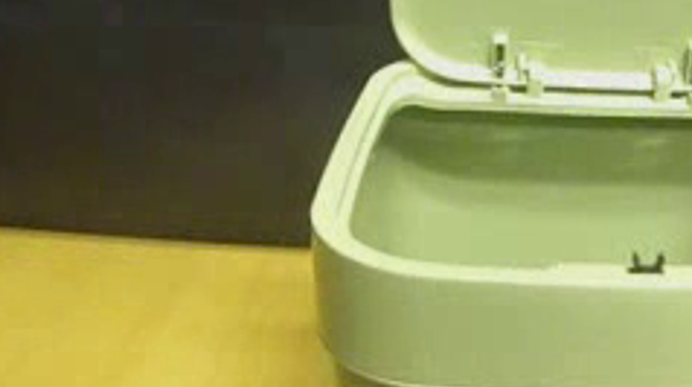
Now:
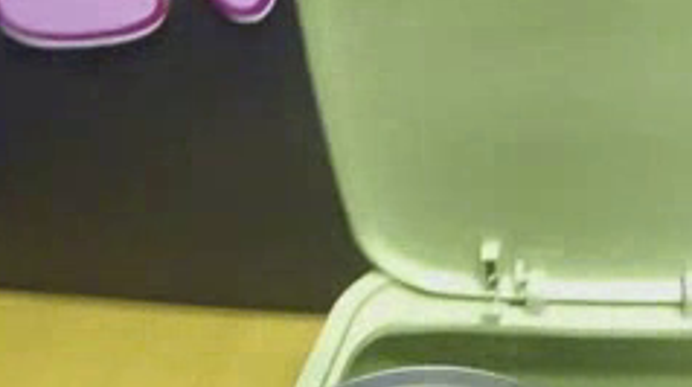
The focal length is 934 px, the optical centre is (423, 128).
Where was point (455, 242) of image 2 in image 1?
[469, 36]
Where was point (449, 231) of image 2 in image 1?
[464, 27]
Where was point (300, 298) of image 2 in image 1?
[254, 228]
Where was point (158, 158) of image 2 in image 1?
[152, 59]
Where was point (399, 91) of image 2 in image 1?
out of view
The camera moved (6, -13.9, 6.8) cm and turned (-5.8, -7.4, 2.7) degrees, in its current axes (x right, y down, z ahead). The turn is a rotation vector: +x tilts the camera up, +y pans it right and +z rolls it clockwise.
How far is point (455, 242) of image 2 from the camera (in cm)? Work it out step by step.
In image 1: (469, 36)
Lens distortion: too large to triangulate
Depth ≈ 34.0 cm
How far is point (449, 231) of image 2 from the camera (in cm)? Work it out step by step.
In image 1: (464, 27)
Lens distortion: too large to triangulate
Depth ≈ 33.7 cm
